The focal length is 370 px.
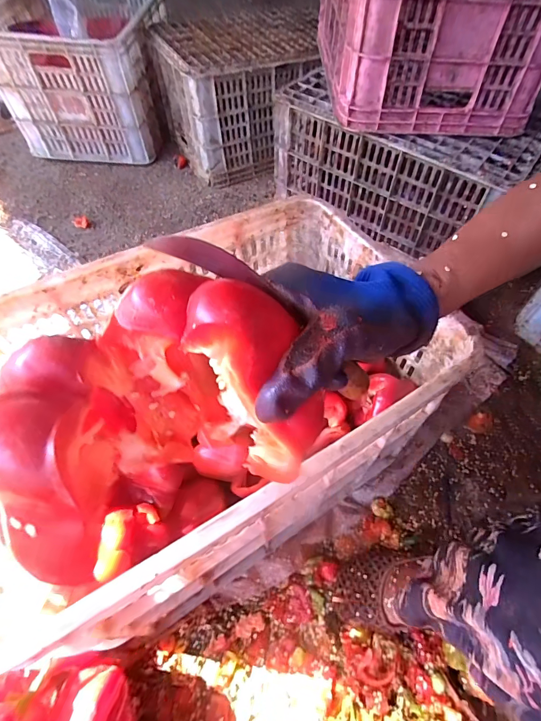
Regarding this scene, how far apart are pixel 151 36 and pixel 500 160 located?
0.956 m

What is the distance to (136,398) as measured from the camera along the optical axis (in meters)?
0.218

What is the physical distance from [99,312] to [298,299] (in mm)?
393

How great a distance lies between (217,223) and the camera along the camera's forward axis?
0.516m

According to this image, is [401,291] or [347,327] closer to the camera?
[347,327]

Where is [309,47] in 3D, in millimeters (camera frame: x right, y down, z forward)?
(108, -822, 950)

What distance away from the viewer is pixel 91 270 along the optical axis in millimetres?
477

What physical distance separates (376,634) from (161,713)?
268 millimetres

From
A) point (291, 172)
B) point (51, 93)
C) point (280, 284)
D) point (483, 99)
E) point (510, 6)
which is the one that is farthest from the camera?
point (51, 93)

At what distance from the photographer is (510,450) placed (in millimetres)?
619

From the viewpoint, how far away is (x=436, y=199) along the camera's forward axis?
2.117 ft

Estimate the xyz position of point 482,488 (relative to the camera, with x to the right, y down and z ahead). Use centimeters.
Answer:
(35.5, 21.2, 58.8)

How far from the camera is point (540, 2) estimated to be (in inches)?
18.63

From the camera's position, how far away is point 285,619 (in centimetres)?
51.3

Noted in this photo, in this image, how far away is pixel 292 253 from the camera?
2.041 ft

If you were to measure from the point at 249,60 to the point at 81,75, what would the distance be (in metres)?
0.412

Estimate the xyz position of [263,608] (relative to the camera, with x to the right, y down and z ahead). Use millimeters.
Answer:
(-4, 337, 522)

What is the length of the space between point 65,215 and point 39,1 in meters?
0.674

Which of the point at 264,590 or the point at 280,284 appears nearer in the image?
the point at 280,284

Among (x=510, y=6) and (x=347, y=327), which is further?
(x=510, y=6)

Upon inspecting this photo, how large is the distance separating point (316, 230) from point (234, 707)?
64.3 centimetres

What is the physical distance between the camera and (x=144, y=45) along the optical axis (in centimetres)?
101.6

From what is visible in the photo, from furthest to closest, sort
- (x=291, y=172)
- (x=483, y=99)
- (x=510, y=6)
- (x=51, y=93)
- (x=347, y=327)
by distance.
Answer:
(x=51, y=93), (x=291, y=172), (x=483, y=99), (x=510, y=6), (x=347, y=327)
